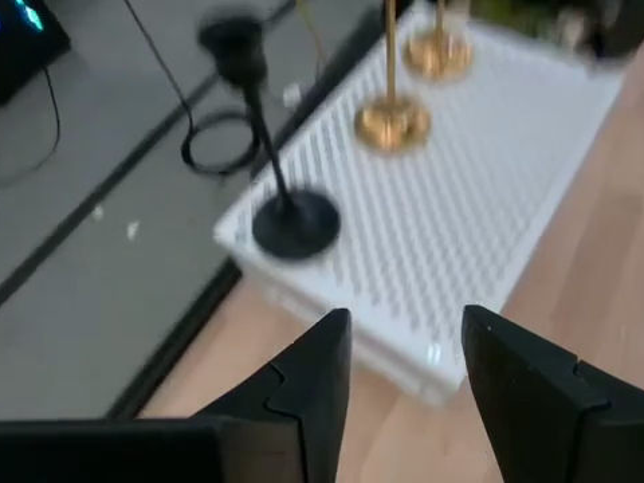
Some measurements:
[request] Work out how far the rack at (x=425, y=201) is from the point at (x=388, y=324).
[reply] 4.1 inches
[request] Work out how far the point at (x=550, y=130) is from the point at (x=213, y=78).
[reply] 69.9 inches
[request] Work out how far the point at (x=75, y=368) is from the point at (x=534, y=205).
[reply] 57.1 inches
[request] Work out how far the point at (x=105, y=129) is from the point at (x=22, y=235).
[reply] 20.3 inches
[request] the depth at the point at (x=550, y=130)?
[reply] 13.9 inches
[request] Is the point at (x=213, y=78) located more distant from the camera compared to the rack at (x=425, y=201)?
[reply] Yes
